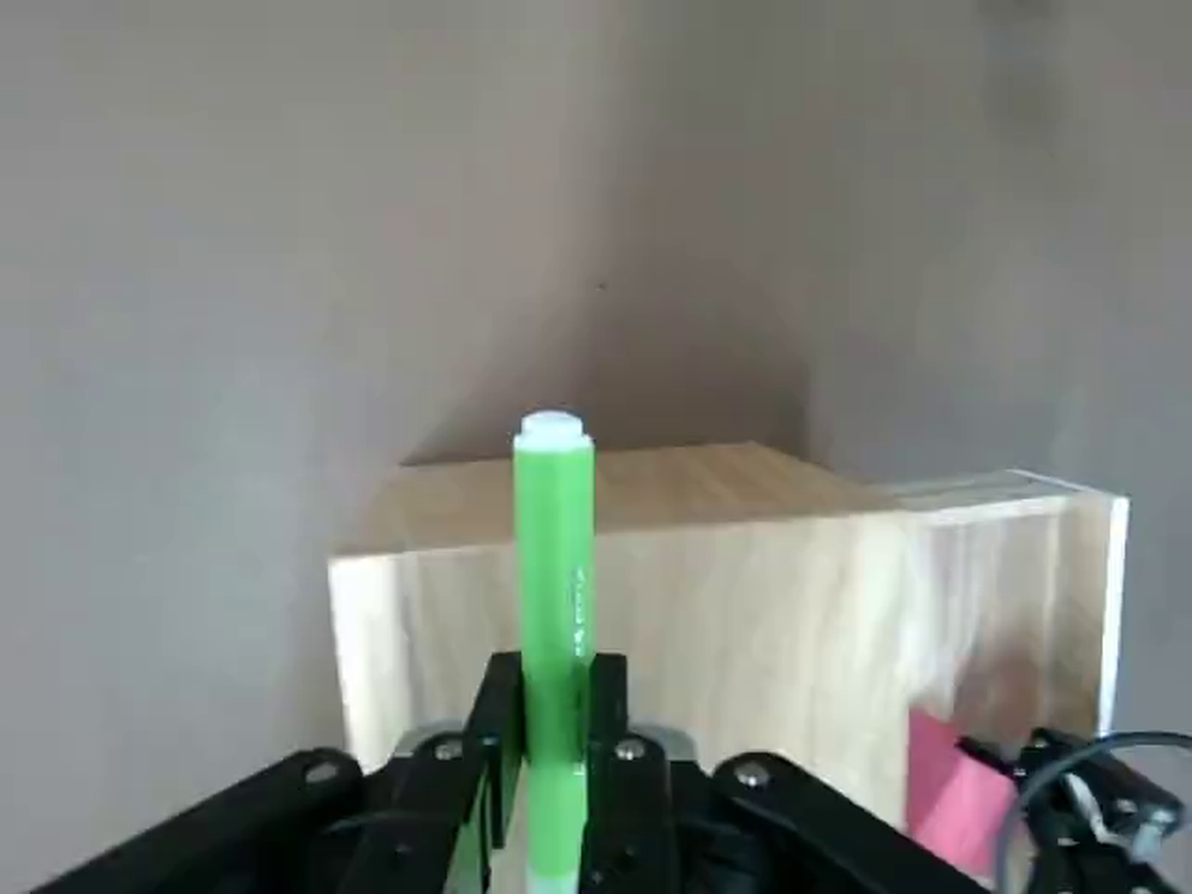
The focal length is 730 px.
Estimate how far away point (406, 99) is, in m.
0.45
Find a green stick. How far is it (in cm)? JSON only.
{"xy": [555, 557], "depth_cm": 14.1}
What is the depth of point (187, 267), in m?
0.45
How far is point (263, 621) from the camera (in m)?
0.49
